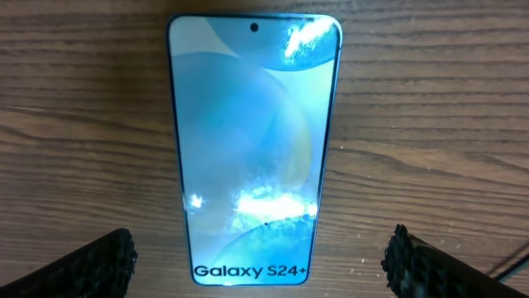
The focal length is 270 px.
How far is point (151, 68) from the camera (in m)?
0.127
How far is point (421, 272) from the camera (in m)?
0.079
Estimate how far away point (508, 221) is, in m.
0.174
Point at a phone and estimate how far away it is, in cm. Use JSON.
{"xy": [254, 62], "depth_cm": 12.0}
